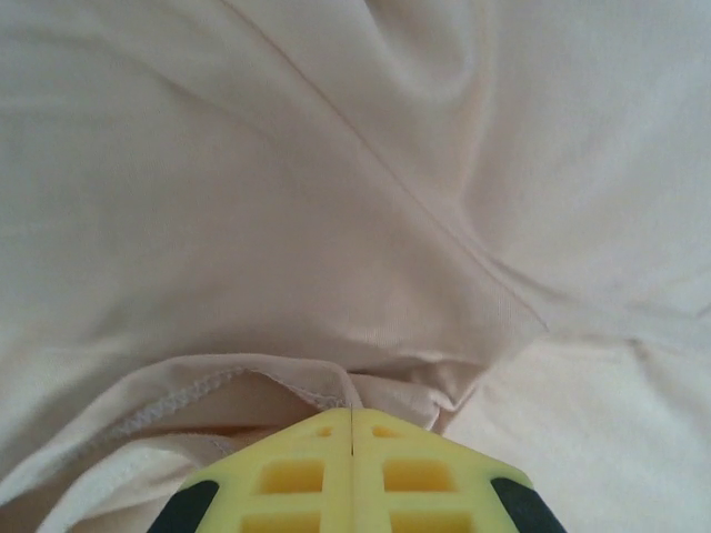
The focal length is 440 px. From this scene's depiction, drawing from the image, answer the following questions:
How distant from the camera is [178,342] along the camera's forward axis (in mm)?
115

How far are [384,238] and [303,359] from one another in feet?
0.130

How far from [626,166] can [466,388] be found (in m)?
0.077

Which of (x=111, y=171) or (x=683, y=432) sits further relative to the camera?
(x=683, y=432)

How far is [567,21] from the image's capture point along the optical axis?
4.24 inches

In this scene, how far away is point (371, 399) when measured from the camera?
0.392 feet

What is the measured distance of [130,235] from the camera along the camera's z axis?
0.355ft

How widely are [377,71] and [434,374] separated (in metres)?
0.083

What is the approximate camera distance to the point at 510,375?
0.448 ft

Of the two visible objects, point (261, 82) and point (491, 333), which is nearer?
point (261, 82)

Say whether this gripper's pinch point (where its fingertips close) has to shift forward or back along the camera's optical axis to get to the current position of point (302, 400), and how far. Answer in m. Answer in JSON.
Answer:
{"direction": "forward", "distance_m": 0.027}

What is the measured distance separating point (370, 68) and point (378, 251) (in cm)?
4.6

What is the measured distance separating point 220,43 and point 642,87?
109mm

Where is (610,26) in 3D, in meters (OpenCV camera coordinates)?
(0.066, -0.061, 0.109)

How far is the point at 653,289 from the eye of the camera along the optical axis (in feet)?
0.436

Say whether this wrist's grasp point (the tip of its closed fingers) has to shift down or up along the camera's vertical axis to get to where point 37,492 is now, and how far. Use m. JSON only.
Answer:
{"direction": "down", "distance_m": 0.027}

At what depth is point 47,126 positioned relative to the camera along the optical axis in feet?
0.333

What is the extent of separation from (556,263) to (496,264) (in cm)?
1.8

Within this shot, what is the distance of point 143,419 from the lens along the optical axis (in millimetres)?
116

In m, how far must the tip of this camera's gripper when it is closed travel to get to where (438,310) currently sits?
0.045

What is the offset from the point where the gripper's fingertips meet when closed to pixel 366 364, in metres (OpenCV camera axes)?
(0.004, -0.008, 0.030)

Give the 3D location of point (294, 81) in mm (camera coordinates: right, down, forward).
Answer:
(-13, -45, 105)

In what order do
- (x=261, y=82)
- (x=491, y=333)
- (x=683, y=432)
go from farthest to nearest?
1. (x=683, y=432)
2. (x=491, y=333)
3. (x=261, y=82)

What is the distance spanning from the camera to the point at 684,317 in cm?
13.7

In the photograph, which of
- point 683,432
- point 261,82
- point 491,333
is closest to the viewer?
point 261,82

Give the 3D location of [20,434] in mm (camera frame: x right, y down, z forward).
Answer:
(-88, 45, 115)
